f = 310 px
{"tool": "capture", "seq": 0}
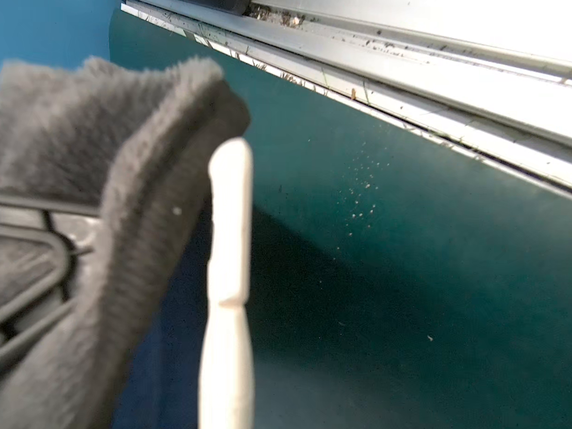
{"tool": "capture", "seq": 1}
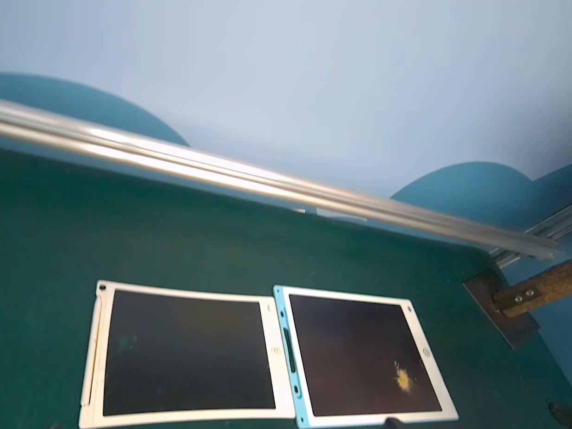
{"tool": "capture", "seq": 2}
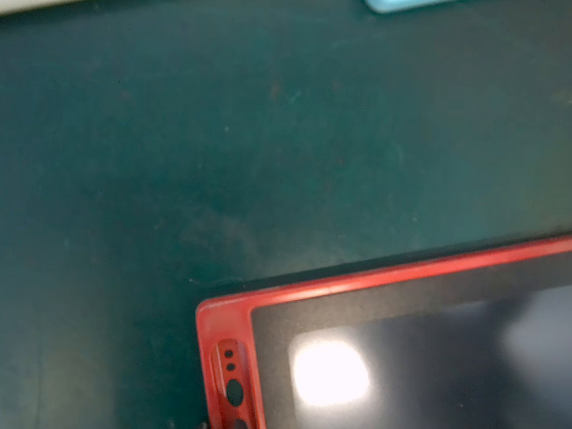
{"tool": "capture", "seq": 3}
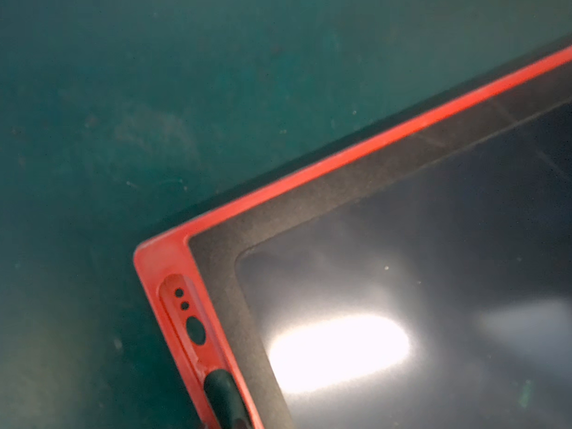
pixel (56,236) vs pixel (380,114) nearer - pixel (56,236)
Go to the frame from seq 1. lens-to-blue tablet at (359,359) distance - 48.0 centimeters
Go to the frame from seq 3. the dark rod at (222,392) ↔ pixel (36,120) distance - 8.4 centimeters
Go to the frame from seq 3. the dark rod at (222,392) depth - 8.5 centimeters
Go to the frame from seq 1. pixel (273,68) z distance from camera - 42.5 centimeters
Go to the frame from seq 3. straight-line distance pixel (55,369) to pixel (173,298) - 3.9 centimeters
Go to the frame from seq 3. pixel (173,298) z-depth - 8.0 centimeters
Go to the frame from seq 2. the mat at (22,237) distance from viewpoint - 7.0 centimeters
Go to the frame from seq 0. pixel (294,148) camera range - 21.1 centimeters
